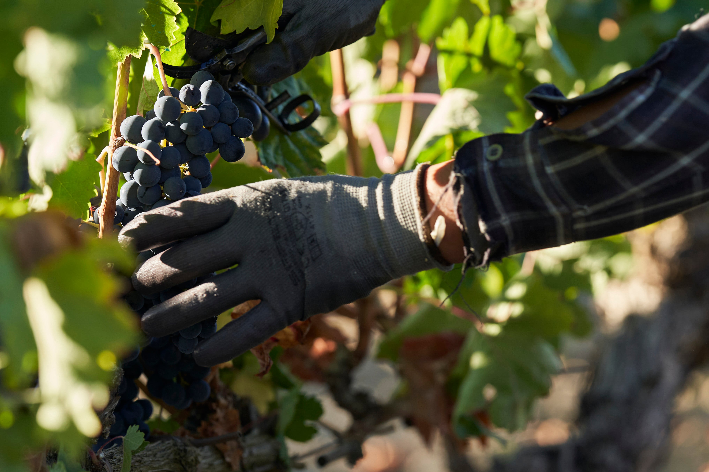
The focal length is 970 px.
Tell me if the bunch of grapes at pixel (173, 350) is wider than 17 centimetres. (yes/no) No
How far should the jaws open to grab the gray work glove at pixel (276, 254)? A rough figure will do. Spell it out. Eleven centimetres
I'm wondering whether the pruning shears is less wide than 8.1 centimetres. (yes/no) Yes
What's the depth to the black glove at pixel (336, 3)? A rough figure will do. Spell it out. Seventy-seven centimetres
